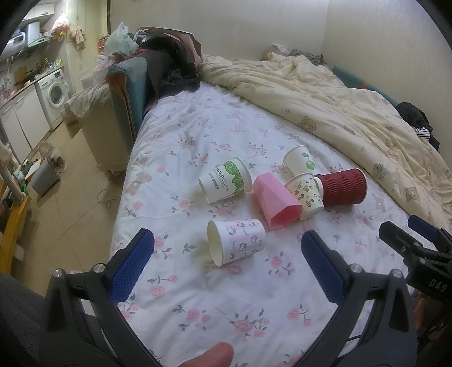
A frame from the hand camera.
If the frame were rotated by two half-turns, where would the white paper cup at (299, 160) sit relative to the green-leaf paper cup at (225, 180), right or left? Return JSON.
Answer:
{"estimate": "right"}
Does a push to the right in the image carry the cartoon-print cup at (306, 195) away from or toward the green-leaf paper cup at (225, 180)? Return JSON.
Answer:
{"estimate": "away from"}
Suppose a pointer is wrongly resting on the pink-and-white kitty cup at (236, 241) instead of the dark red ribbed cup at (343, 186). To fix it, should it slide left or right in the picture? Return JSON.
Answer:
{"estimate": "right"}
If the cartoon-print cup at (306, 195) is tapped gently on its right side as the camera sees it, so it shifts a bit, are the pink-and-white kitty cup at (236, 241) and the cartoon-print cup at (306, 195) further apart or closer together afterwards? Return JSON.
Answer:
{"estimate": "closer together"}
